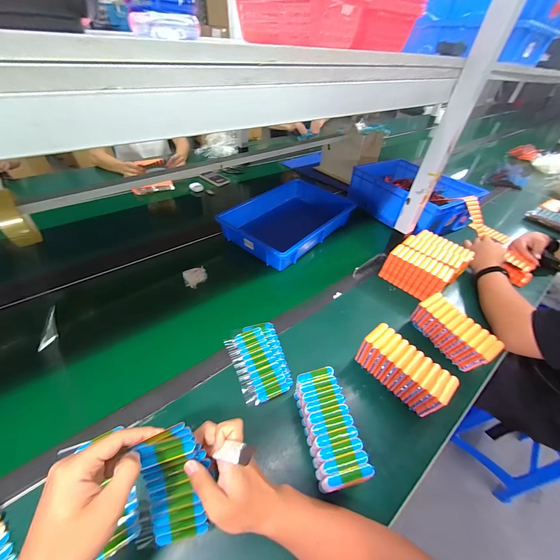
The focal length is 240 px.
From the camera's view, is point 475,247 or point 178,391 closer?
point 178,391

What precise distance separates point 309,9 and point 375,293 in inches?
23.47

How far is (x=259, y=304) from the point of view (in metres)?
0.850

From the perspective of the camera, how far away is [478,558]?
97.2cm

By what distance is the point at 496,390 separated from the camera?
71.7 centimetres

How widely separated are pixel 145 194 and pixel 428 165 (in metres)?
1.047

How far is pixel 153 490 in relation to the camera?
0.288m

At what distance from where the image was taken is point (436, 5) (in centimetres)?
69.1

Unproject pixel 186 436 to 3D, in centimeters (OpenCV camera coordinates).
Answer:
(-11.0, 18.5, 28.5)

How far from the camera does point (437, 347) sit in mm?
566

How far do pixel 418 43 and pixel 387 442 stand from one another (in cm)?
110.7

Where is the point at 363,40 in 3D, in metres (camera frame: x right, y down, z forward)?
(0.173, -0.500, 0.505)

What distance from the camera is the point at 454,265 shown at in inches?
25.83

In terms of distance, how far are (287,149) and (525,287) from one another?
117.5cm

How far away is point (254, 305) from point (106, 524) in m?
0.646

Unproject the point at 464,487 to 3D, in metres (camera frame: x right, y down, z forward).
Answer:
(0.786, 0.884, 1.031)

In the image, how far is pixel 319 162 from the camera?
1.301m

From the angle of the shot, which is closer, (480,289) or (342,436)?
(342,436)

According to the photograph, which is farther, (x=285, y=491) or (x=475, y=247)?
(x=475, y=247)

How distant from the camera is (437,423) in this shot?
0.460 m

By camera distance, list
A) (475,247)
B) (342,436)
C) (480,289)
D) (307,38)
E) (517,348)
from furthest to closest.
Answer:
(475,247)
(480,289)
(517,348)
(307,38)
(342,436)

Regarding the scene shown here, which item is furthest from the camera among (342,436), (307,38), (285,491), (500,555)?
(500,555)

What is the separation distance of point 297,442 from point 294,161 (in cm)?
132.5
